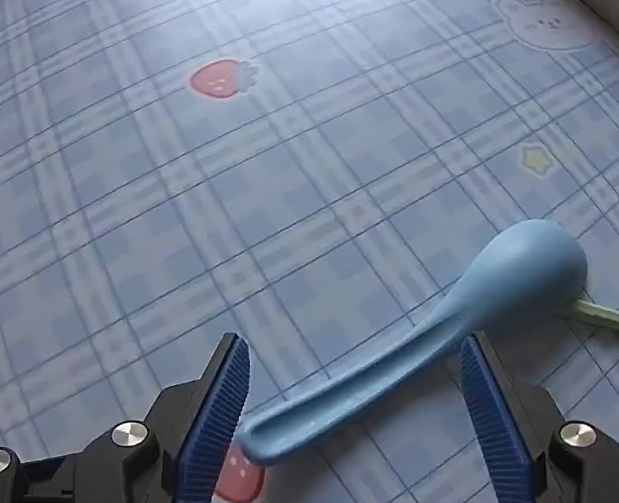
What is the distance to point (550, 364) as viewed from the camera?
162mm

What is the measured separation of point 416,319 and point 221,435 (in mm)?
92

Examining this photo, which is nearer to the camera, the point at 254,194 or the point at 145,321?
the point at 145,321

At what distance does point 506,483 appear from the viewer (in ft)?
0.252

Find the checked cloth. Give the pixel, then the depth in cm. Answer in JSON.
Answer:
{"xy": [120, 206], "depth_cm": 18.3}

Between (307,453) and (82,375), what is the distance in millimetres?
83

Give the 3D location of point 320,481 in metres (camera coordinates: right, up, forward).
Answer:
(0.002, -0.076, 0.147)

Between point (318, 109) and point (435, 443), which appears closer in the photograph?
point (435, 443)

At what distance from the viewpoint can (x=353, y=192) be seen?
18.8 centimetres

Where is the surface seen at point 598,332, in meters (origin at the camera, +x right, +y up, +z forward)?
(0.114, -0.035, 0.167)

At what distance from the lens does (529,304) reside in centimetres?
16.0

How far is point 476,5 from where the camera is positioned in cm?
24.0

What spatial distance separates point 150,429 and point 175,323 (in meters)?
0.089

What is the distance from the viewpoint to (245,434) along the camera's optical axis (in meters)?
0.140

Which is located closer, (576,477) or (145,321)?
(576,477)

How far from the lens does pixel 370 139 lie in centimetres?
19.9

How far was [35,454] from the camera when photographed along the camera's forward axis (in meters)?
0.144

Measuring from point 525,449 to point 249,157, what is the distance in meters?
0.154
